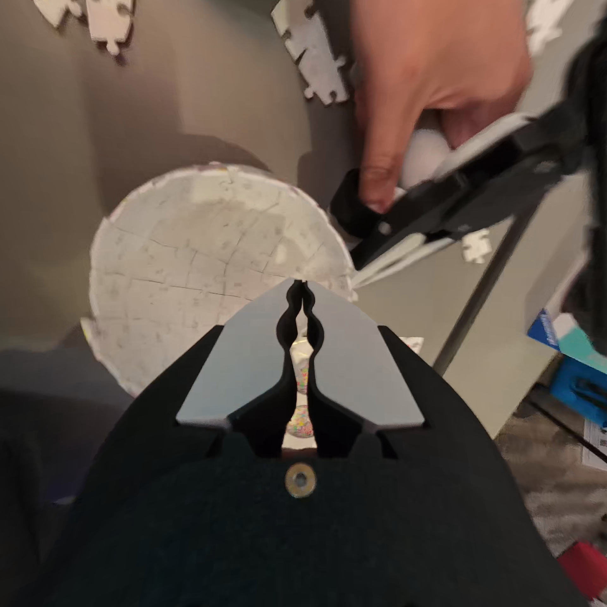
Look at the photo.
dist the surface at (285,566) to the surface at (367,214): 138 mm
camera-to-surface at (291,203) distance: 125 mm
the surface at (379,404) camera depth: 68 mm
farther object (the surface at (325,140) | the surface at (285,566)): the surface at (325,140)
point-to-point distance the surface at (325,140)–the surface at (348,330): 159 mm
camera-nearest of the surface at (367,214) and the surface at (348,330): the surface at (348,330)
